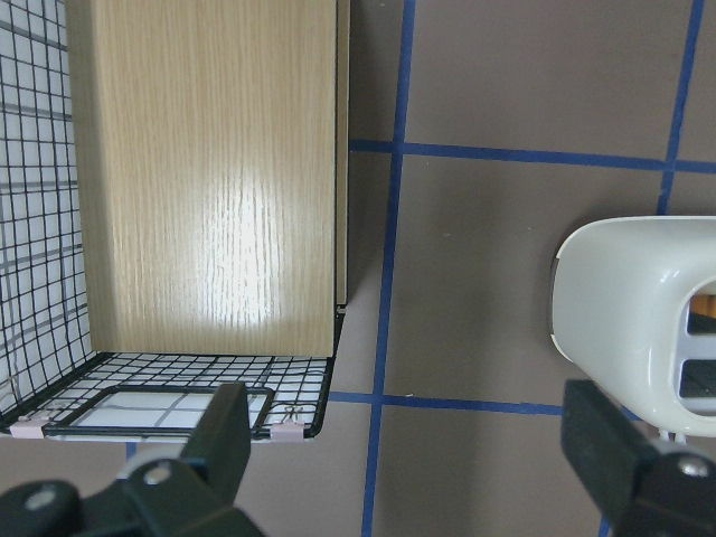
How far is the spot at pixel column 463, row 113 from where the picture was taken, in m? 0.460
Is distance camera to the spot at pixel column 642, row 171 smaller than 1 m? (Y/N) Y.
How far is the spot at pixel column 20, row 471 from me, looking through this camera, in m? 0.502
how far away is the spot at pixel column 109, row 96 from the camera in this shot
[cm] 40.4
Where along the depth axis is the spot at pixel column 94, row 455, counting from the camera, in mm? 492
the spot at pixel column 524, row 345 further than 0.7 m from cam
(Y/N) N.
